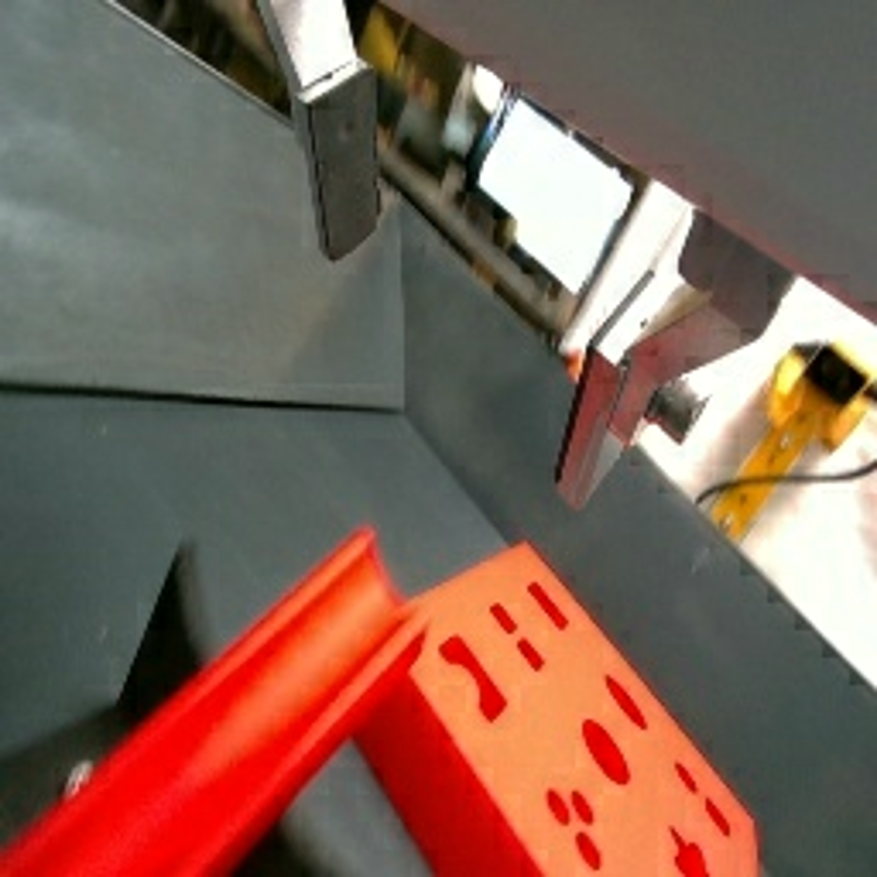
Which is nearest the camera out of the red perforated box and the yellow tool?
red perforated box

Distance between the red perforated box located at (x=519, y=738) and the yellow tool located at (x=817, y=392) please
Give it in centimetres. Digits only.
42.5

